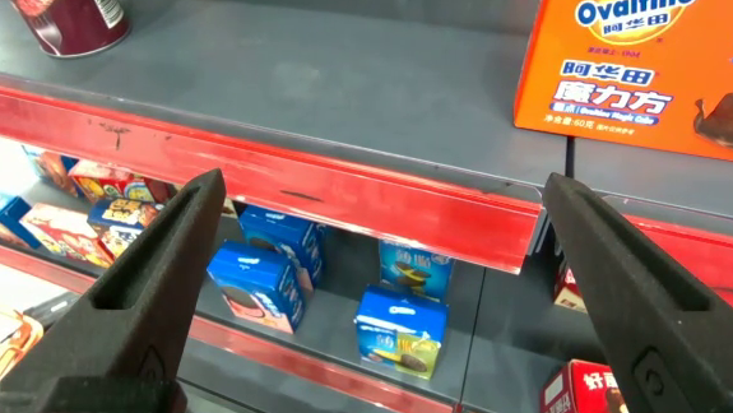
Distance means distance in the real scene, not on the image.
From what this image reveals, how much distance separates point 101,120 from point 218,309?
14.99 inches

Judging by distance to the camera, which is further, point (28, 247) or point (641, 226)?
point (28, 247)

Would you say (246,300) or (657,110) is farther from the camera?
(246,300)

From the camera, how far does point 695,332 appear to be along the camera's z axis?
73 mm

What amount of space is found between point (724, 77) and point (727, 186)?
0.177 feet

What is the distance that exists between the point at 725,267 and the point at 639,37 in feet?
0.368

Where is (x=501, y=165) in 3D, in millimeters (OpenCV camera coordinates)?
(70, -22, 219)

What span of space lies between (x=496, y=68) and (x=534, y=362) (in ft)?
1.414

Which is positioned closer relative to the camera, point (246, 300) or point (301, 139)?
point (301, 139)

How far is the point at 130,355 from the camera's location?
0.222ft

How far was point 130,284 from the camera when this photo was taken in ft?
0.265

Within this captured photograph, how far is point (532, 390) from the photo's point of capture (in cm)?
53.6

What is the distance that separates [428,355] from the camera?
48.9cm

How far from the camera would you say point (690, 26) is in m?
0.169

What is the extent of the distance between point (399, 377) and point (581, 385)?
215 mm

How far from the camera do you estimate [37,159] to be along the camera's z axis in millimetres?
740

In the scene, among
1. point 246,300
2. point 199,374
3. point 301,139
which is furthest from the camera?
point 199,374

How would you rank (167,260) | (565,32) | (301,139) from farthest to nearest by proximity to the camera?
(301,139)
(565,32)
(167,260)

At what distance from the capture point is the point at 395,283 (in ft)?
1.984

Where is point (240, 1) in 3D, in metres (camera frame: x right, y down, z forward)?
(-0.109, -0.177, 0.352)

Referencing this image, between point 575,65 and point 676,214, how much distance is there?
0.276 feet

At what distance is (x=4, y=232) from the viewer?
26.43 inches

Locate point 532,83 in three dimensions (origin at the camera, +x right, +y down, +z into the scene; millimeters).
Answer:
(83, -62, 210)
